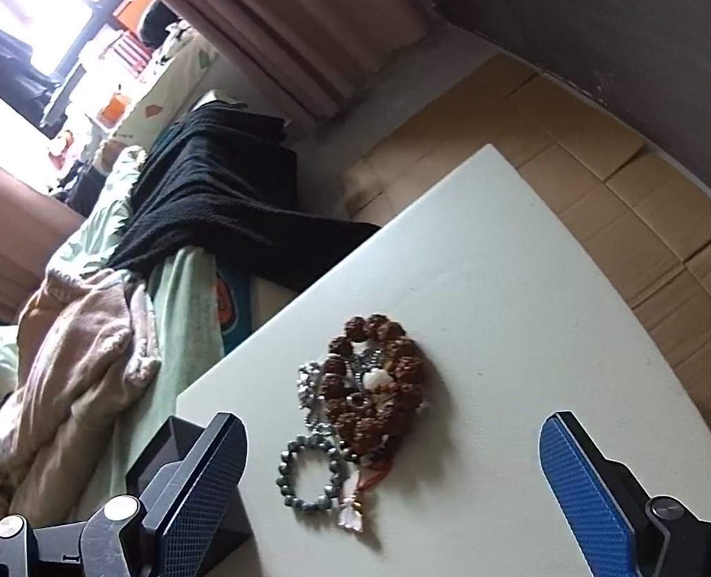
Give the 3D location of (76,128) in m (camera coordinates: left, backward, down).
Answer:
(1.645, -2.053, -0.936)

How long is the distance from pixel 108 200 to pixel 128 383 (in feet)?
2.831

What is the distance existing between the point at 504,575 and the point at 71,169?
2515 mm

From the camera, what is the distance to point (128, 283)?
0.695 metres

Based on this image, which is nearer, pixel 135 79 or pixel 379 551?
pixel 379 551

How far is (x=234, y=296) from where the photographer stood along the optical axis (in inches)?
30.19

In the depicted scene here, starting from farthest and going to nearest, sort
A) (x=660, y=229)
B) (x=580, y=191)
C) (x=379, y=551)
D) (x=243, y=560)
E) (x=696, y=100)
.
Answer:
(x=580, y=191), (x=660, y=229), (x=696, y=100), (x=243, y=560), (x=379, y=551)

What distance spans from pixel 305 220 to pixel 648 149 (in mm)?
711

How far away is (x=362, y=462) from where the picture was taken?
0.840ft

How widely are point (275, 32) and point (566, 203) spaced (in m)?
1.104

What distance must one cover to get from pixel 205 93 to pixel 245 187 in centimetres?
73.7

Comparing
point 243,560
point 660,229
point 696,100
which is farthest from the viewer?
point 660,229

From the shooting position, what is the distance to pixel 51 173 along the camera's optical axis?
203.0 centimetres

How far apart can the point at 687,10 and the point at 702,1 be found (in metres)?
0.042

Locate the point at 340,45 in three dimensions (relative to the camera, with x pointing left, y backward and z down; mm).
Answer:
(67, -1369, -853)

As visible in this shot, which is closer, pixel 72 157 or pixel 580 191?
pixel 580 191

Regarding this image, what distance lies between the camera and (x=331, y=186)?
4.433 ft

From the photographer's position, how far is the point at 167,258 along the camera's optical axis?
2.380ft

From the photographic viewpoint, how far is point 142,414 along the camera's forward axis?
521 millimetres

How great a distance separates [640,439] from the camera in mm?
158

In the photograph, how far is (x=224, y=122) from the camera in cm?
111.3

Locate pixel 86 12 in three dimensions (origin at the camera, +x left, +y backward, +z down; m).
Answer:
(1.556, -1.759, -1.564)

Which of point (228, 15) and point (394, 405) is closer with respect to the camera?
point (394, 405)
